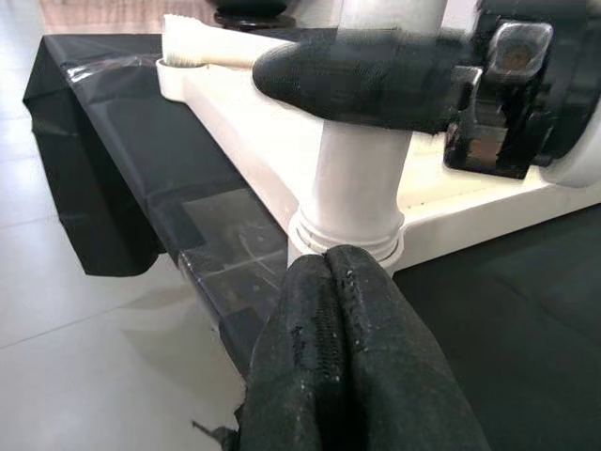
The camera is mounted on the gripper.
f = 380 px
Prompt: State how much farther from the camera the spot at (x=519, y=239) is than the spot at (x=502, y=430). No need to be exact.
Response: 11 cm

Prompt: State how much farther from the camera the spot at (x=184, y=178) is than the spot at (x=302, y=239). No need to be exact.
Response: 12 cm

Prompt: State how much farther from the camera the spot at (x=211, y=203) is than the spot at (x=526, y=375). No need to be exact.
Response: 9 cm

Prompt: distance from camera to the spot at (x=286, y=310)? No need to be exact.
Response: 7 cm

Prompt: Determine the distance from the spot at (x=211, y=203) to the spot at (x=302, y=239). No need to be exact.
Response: 12 cm

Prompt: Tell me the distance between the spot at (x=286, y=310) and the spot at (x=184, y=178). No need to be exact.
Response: 23 cm

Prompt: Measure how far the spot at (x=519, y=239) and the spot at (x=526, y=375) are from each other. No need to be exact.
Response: 11 cm

